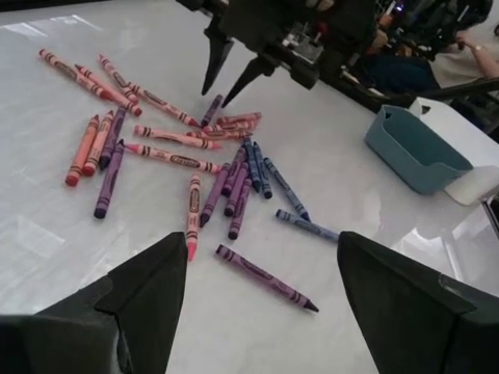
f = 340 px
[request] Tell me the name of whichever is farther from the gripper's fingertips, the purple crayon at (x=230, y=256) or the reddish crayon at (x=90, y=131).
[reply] reddish crayon
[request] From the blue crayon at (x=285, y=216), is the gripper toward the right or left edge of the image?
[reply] left
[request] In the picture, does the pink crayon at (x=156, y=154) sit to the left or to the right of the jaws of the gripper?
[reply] left
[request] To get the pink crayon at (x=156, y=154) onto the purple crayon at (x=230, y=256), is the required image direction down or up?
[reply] down
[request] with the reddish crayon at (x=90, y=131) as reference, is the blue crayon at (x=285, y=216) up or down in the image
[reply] down
